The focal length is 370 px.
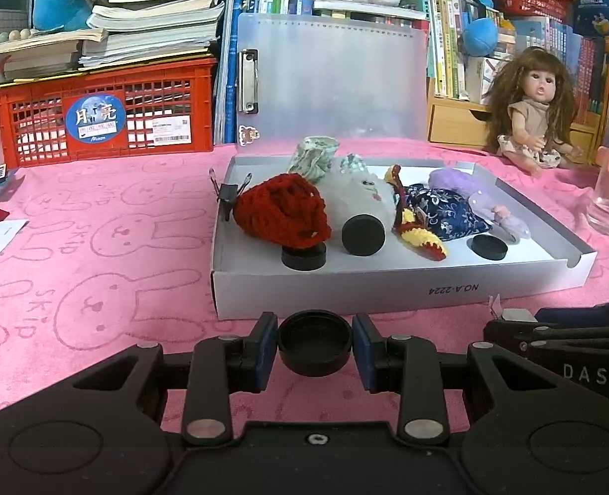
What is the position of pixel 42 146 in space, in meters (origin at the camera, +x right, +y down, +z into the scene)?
(-0.432, -0.160, 0.482)

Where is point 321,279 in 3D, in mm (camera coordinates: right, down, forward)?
(10, 18, 210)

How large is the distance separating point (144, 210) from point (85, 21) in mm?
390

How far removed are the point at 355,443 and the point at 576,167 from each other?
75.4 cm

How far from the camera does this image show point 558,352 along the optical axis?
0.113 meters

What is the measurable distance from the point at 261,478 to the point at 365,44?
0.616 meters

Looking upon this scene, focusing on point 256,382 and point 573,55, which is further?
point 573,55

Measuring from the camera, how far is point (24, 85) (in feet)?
1.378

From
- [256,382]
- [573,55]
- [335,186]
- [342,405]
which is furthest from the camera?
[573,55]

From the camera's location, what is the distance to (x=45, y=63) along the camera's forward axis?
421 millimetres

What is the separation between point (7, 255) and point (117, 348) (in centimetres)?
18.3

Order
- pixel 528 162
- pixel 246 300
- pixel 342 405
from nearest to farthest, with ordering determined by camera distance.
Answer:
pixel 342 405, pixel 246 300, pixel 528 162

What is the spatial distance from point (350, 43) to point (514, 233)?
1.333 ft

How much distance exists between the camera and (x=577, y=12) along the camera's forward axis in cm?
63.0

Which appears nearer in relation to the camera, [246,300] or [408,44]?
[246,300]

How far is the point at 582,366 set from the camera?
0.101 m

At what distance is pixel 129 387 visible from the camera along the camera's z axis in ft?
0.232

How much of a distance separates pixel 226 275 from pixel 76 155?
46.7 centimetres

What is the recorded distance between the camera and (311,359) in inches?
5.72

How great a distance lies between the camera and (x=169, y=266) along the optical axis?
10.47 inches

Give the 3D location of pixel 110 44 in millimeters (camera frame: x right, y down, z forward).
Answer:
(-288, -292, 430)

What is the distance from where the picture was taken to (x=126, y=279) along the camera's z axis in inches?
9.77
